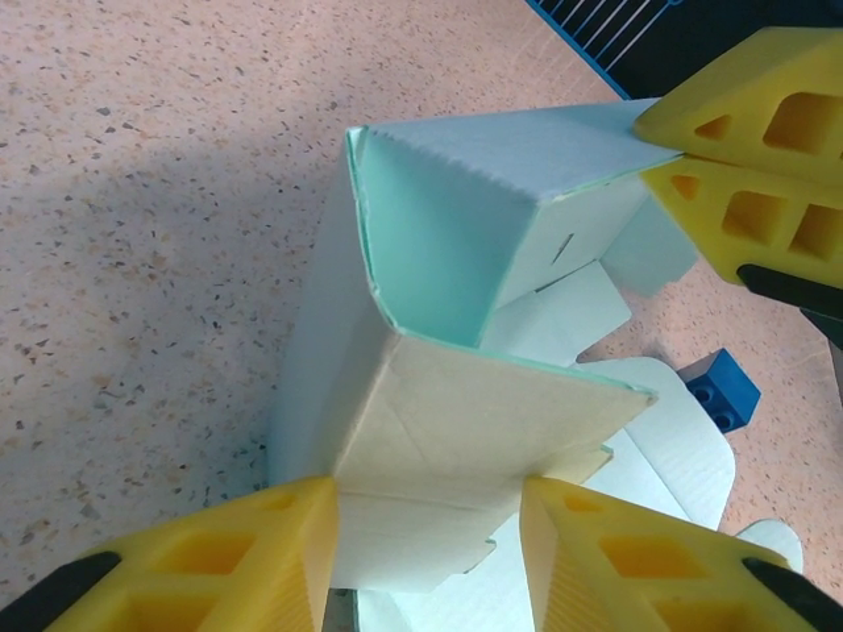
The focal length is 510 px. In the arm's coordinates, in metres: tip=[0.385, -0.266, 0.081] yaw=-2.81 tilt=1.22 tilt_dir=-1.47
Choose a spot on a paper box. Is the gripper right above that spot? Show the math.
Paper box: pixel (457, 220)
Where the gripper would land: (428, 503)
Gap right in the picture ≈ -0.017 m (measured parallel to the ground, though from here the point appears right of the landing spot)
Gap up in the picture ≈ 0.030 m
Picture right, in the arm's axes = (cos(yaw), sin(yaw)) = (cos(-2.81), sin(-2.81)) = (-0.946, -0.326)
Picture up, in the arm's axes = (-sin(yaw), cos(yaw)) = (0.326, -0.946)
Move = gap right · picture right + gap up · picture up = -0.017 · (-0.946, -0.326) + 0.030 · (0.326, -0.946) = (0.026, -0.023) m
Target = tip + move = (0.385, -0.266) + (0.026, -0.023) = (0.411, -0.289) m
Distance to move = √(0.026² + (-0.023)²) = 0.035 m
Lined up (within 0.02 m)? 0.035 ≥ 0.02, so no
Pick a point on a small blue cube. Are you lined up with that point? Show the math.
Small blue cube: pixel (718, 382)
Where the gripper would land: (428, 503)
Gap right in the picture ≈ 0.194 m
Gap up in the picture ≈ 0.107 m
Picture right, in the arm's axes = (cos(yaw), sin(yaw)) = (cos(-2.81), sin(-2.81)) = (-0.946, -0.326)
Picture up, in the arm's axes = (-sin(yaw), cos(yaw)) = (0.326, -0.946)
Move = gap right · picture right + gap up · picture up = 0.194 · (-0.946, -0.326) + 0.107 · (0.326, -0.946) = (-0.149, -0.164) m
Target = tip + move = (0.385, -0.266) + (-0.149, -0.164) = (0.236, -0.430) m
Distance to move = √((-0.149)² + (-0.164)²) = 0.222 m
Lined up (within 0.02 m)? 0.222 ≥ 0.02, so no
